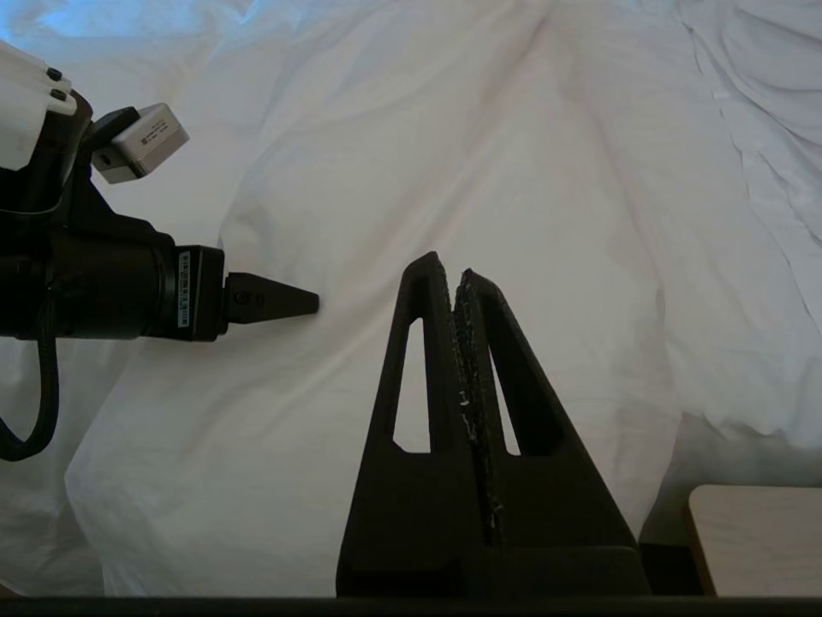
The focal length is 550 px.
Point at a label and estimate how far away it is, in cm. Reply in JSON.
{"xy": [184, 255], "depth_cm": 28.7}
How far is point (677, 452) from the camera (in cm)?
47.1
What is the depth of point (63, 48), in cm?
77.7
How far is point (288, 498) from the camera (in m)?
0.36
